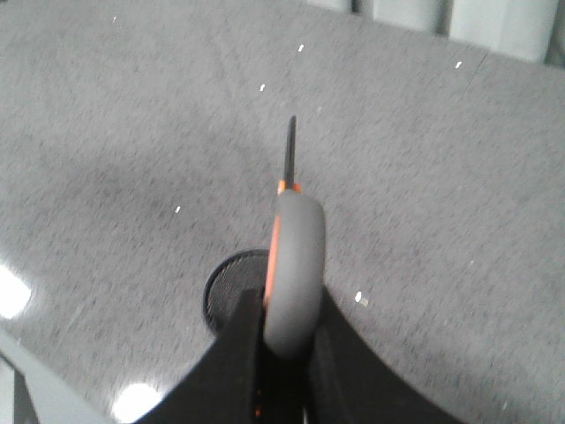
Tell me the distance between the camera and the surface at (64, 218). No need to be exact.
540 mm, roughly.
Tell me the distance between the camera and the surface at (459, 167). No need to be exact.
499 mm, roughly.
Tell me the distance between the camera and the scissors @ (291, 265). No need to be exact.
83 mm, roughly.
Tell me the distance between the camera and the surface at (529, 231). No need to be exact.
447 mm, roughly.
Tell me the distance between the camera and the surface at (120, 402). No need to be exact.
414 mm, roughly.
